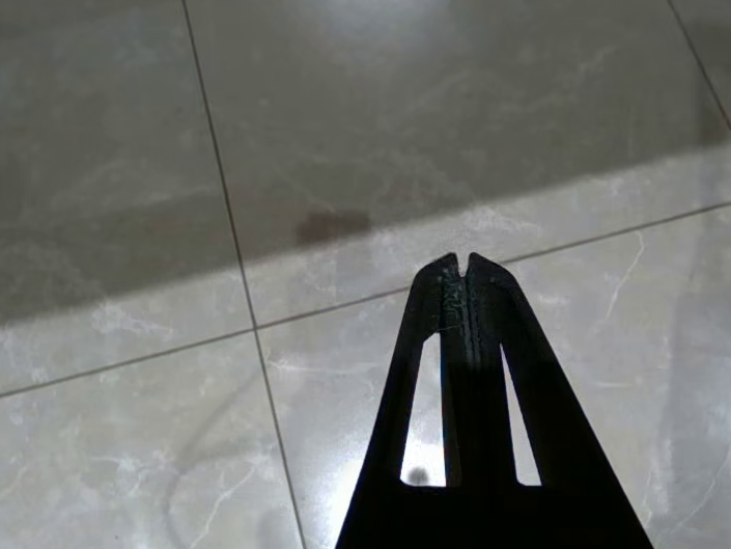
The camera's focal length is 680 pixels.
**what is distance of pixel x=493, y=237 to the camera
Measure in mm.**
770 millimeters

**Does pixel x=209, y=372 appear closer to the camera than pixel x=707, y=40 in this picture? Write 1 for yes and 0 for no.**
1

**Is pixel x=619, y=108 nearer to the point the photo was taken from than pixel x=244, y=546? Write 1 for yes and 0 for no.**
0

